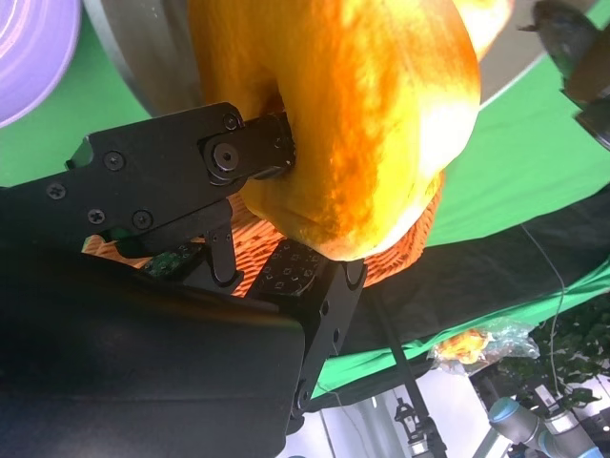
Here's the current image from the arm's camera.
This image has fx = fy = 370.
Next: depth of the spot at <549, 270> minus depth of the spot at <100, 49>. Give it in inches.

26.9 inches

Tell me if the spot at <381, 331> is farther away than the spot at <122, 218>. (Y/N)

Y

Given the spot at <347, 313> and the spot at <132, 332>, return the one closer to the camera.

The spot at <132, 332>

